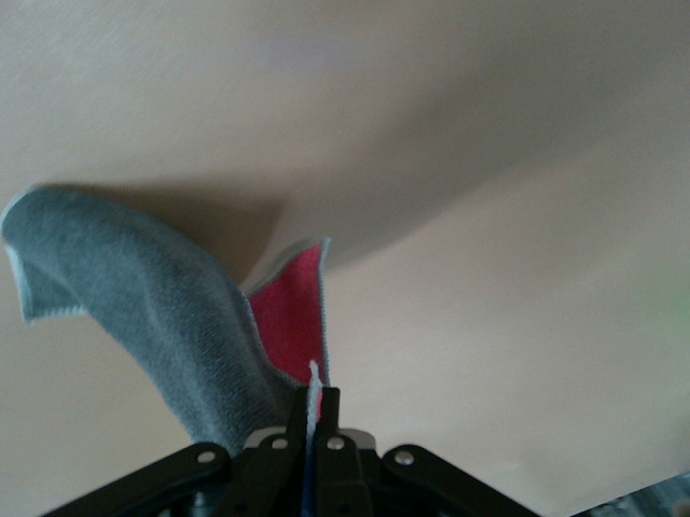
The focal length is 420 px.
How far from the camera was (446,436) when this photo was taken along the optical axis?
443 millimetres

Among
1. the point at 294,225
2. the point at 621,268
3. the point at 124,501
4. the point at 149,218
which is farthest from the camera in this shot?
the point at 621,268

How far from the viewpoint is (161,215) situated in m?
0.263

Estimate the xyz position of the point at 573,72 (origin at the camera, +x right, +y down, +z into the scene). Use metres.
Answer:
(0.134, -0.112, 0.246)

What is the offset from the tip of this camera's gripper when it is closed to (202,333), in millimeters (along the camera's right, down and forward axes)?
(-56, -26, 27)

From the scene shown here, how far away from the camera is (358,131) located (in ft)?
0.818

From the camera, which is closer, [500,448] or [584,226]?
[584,226]

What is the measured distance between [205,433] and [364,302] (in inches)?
6.91

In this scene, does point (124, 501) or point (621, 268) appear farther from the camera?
point (621, 268)

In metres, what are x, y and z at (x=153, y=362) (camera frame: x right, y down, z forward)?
(-0.094, 0.050, 0.201)

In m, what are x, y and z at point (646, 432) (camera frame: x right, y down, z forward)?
(0.360, 0.208, 0.499)

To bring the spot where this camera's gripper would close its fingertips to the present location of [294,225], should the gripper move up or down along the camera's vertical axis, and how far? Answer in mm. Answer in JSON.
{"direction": "up", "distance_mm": 83}

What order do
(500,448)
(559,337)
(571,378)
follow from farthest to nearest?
(500,448) → (571,378) → (559,337)

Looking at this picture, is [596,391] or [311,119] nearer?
[311,119]

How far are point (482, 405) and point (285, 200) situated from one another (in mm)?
298

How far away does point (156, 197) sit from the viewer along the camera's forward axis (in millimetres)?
255

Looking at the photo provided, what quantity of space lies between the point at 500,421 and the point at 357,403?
166 millimetres

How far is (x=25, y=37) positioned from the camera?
20.2cm

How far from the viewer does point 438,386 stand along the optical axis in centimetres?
39.3

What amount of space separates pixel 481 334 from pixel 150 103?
30.1cm

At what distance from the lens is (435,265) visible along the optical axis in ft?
1.027

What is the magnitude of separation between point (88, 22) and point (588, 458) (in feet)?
2.102

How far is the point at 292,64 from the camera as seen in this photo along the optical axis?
0.224 metres

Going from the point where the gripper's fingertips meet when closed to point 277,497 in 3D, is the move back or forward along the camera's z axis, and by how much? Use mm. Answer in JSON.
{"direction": "back", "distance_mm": 72}

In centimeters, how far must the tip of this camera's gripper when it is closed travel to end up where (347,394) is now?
22.8

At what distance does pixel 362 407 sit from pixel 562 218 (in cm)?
24.2

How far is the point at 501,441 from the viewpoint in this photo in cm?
46.4
